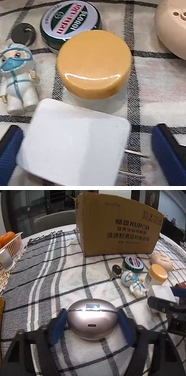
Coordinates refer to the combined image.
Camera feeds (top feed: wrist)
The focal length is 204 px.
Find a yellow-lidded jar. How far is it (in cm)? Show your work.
Position in the image: (93, 67)
Opposite edges: (86, 108), (99, 29)
Span in the image = √((99 - 86)² + (108 - 29)²) = 80 px
True span ≈ 4.4 cm
Depth = focal length × true span / span in the image = 204 × 4.4 / 80 = 11.2 cm
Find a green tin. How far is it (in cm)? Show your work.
Position in the image: (72, 24)
Opposite edges: (42, 35), (96, 7)
Span in the image = √((96 - 42)² + (35 - 7)²) = 61 px
True span ≈ 4.8 cm
Depth = focal length × true span / span in the image = 204 × 4.8 / 61 = 16.1 cm
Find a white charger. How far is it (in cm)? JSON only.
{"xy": [74, 152], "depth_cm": 9.6}
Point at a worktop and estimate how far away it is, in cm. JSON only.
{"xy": [182, 99], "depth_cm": 12.7}
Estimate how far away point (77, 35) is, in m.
0.114
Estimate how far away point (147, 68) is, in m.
0.143
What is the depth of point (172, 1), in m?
0.134
